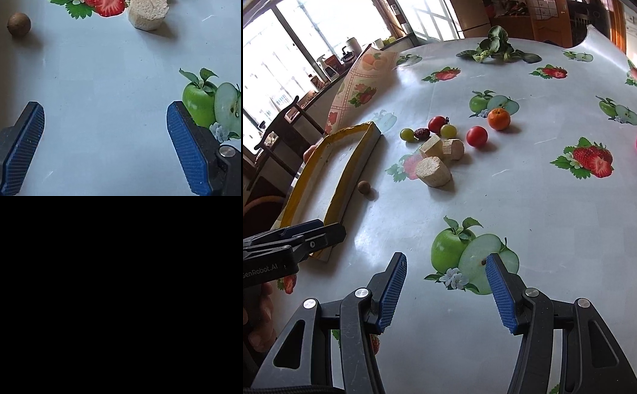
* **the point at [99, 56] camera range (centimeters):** 20.3
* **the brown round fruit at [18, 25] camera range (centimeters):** 16.8
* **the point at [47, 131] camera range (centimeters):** 17.5
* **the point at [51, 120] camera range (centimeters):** 17.8
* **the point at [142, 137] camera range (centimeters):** 19.2
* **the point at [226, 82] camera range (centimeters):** 22.8
